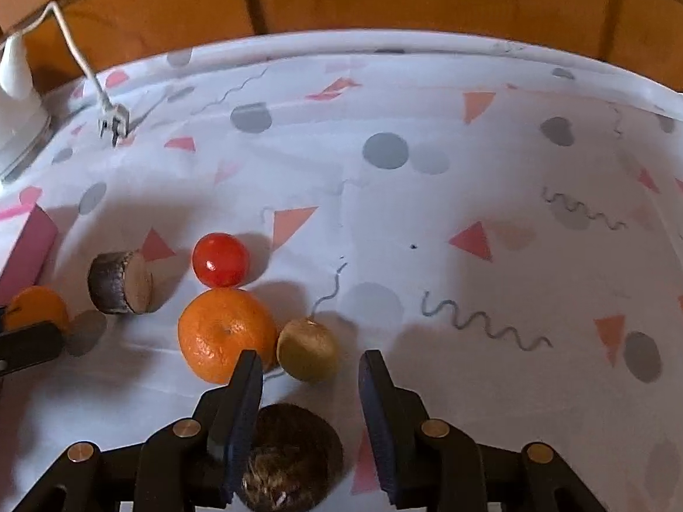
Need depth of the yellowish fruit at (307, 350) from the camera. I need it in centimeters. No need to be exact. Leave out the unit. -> 14
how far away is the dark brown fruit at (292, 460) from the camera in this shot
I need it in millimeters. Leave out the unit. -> 109
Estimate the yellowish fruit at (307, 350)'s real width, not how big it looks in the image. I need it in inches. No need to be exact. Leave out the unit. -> 1
